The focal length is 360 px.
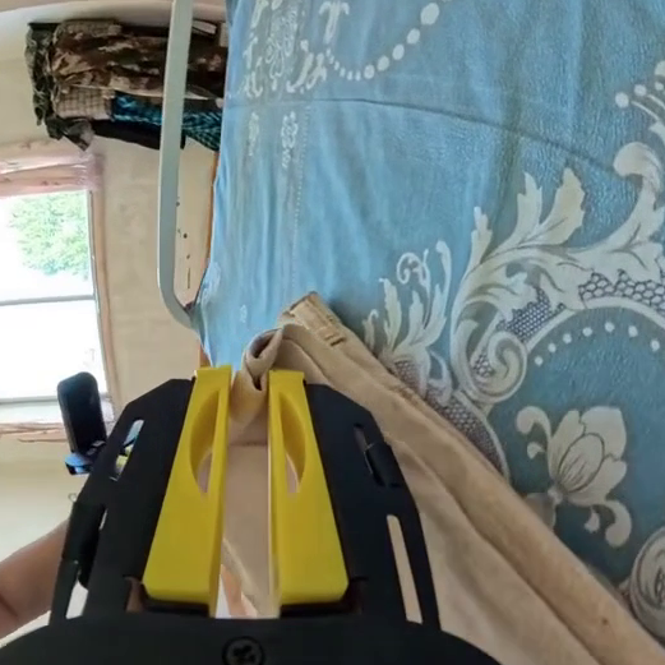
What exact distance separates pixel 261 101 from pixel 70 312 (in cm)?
285.4

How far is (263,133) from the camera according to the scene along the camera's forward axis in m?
0.35

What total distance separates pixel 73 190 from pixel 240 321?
2.35m

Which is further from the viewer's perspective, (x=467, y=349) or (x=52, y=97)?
(x=52, y=97)

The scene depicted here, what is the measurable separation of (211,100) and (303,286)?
152.4 centimetres

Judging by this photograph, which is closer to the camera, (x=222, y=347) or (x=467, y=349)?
(x=467, y=349)

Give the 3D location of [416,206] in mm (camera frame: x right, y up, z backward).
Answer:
(43, 62, -174)

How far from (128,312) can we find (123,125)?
1452 mm

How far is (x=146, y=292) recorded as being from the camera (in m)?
2.46

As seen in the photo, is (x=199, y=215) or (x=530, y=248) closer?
(x=530, y=248)

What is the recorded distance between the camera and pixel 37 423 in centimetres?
246.2

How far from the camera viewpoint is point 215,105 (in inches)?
55.51

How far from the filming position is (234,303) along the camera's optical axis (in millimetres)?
455

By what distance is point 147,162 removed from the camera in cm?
197.7

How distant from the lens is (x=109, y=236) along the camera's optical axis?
2.12 m

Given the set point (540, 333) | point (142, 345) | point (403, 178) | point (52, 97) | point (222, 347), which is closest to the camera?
point (540, 333)

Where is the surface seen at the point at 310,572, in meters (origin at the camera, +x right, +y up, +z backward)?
(-0.002, -0.045, -0.058)

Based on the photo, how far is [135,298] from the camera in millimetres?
2446

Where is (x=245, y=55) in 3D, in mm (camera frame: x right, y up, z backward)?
(-86, 350, -374)

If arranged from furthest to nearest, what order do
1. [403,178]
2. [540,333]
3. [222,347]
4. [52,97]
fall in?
[52,97] > [222,347] > [403,178] > [540,333]

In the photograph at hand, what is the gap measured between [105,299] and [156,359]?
69.8 centimetres

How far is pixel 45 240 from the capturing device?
199.6cm

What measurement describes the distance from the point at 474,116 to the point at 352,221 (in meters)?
0.10
